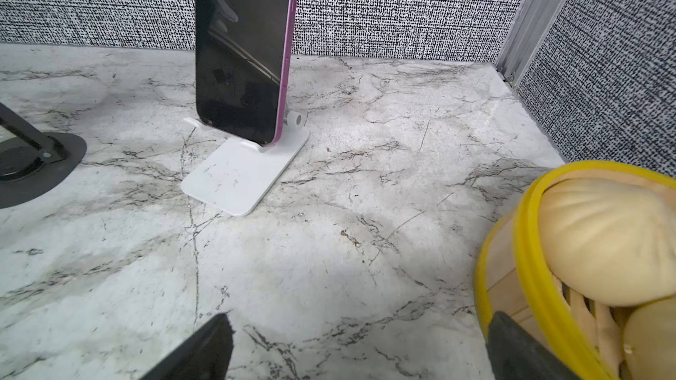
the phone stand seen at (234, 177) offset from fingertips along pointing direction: 13.6 centimetres
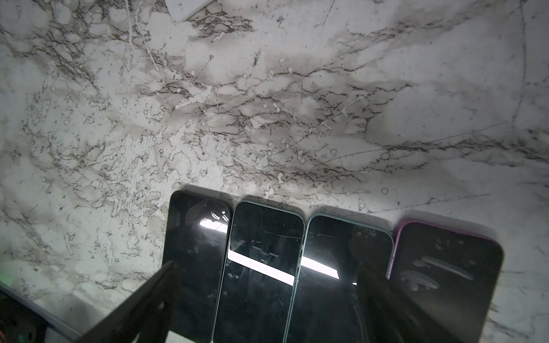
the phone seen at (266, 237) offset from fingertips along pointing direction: 7.3 centimetres
